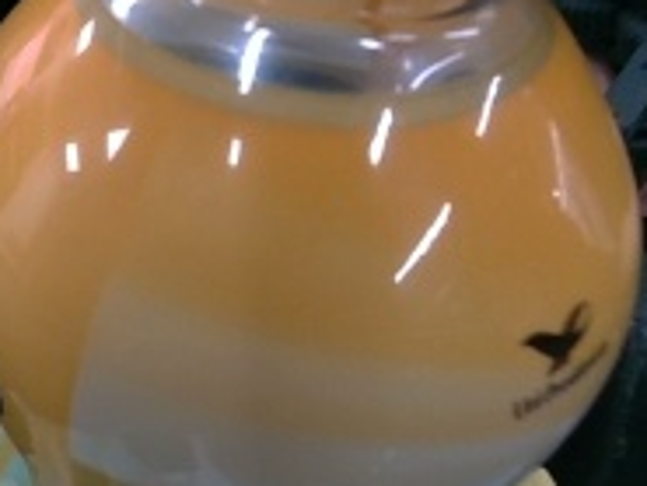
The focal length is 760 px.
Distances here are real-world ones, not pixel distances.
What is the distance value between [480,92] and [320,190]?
0.016m

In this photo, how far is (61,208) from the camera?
6.0 cm

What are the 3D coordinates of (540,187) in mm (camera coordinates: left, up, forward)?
(-17, 5, 66)

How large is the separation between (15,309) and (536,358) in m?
0.044

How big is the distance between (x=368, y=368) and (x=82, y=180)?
0.089 feet

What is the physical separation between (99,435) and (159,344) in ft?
0.037

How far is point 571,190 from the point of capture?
6.8 cm

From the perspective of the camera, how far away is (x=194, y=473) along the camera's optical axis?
0.213ft

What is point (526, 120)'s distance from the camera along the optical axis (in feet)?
0.214

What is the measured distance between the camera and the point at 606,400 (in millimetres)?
84

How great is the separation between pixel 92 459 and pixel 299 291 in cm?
2.5

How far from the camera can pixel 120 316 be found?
2.34 inches

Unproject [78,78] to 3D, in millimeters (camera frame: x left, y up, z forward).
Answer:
(20, 14, 61)

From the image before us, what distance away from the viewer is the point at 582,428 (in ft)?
0.290

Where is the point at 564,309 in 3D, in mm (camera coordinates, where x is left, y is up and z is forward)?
(-19, -5, 69)

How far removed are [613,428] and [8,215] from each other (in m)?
0.063

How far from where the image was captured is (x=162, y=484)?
0.066m

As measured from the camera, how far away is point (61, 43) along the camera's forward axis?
6.3cm
